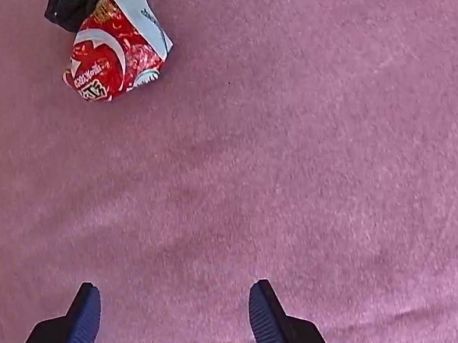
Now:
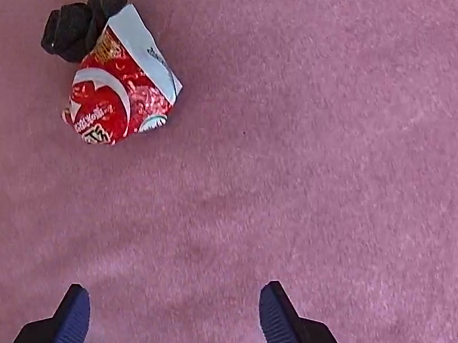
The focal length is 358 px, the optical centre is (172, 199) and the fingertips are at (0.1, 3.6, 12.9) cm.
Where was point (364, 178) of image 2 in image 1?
[340, 116]
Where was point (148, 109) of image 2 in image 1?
[141, 65]
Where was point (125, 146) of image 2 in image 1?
[121, 101]
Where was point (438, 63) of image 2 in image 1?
[405, 15]
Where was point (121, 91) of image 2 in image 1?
[117, 49]
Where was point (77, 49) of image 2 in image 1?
[78, 17]
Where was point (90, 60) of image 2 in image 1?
[90, 21]
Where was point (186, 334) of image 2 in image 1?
[177, 275]
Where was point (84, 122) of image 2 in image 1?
[83, 78]
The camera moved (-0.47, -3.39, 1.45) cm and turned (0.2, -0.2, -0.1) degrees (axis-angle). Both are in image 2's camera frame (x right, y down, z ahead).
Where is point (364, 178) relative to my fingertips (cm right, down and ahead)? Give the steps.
In image 1: (340, 116)
Lens distortion: too large to triangulate
Depth by eye ≈ 16.2 cm
Right of the camera ≈ 9.7 cm
Down from the camera ≈ -1.1 cm
From the fingertips = (right, down, depth) − fingertips = (9.7, -1.1, 16.2) − (0.1, 3.6, 12.9) = (9.6, -4.7, 3.3) cm
Between the fingers? no
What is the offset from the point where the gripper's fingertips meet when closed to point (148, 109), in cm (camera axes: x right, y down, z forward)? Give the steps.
In image 1: (141, 65)
Lens distortion: too large to triangulate
Depth by eye ≈ 20.7 cm
Right of the camera = (x − centre x) × depth ÷ focal length = (148 − 172) × 20.7 ÷ 358 = -1.4 cm
Down from the camera = (y − centre y) × depth ÷ focal length = (109 − 199) × 20.7 ÷ 358 = -5.2 cm
From the fingertips = (right, down, depth) − fingertips = (-1.4, -5.2, 20.7) − (0.1, 3.6, 12.9) = (-1.5, -8.8, 7.8) cm
Between the fingers? no
